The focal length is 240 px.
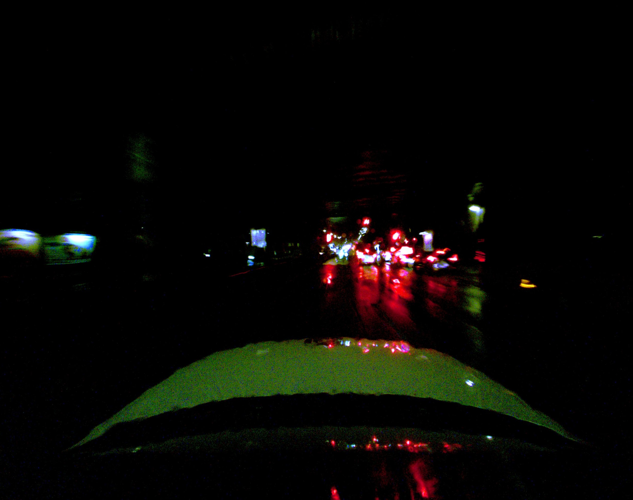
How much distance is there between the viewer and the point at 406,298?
24.1 feet

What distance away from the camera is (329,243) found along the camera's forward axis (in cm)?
4194

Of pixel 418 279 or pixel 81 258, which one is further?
pixel 81 258

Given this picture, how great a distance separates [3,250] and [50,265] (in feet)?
9.46

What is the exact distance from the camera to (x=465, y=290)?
355 inches

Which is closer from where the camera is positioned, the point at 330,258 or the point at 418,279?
the point at 418,279

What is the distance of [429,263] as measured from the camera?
14.6 m

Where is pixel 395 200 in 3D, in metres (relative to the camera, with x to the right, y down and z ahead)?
(5.54, -3.56, 17.59)

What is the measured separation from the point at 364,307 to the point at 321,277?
734 cm

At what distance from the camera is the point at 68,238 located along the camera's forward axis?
20392 mm

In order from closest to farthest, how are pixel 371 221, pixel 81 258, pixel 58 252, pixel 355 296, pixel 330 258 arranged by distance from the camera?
pixel 355 296 → pixel 58 252 → pixel 81 258 → pixel 371 221 → pixel 330 258

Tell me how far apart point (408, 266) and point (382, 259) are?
7.32 meters

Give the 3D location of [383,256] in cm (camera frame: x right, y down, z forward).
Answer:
(723, 93, 2759)

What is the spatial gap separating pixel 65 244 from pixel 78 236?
1249 millimetres

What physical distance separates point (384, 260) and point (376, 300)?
69.4 feet

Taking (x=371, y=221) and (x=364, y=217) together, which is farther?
(x=371, y=221)

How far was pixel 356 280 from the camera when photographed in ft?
38.1

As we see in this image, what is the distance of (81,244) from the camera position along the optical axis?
70.2 feet

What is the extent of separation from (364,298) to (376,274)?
1621cm

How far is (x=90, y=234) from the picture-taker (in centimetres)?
2216

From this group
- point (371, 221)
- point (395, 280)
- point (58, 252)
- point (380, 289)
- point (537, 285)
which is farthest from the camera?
point (371, 221)

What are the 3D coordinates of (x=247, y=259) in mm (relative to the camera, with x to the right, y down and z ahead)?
(-7111, 1001, 22934)

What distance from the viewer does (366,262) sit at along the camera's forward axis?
23.1 metres
